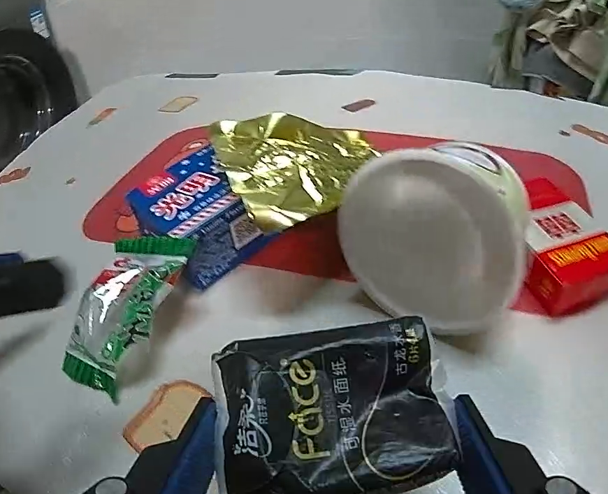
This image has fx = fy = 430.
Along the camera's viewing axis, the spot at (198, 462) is 9.1 cm out.
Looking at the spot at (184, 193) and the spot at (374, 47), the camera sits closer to the spot at (184, 193).
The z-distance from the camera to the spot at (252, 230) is 25.1 cm.
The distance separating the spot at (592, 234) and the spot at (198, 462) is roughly 22.1 cm.
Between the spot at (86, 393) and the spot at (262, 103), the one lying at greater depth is the spot at (262, 103).
